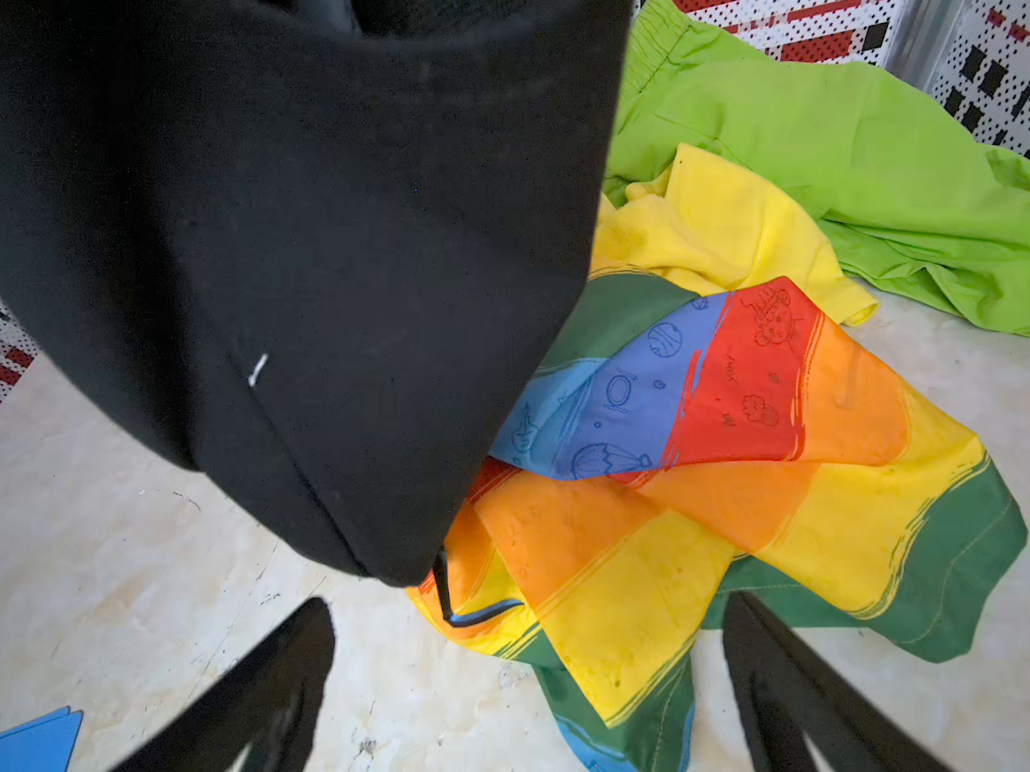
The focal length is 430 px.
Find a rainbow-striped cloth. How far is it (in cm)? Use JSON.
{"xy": [716, 451], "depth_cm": 20.8}
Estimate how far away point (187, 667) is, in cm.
32.5
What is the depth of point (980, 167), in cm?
33.7
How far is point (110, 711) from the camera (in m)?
0.320
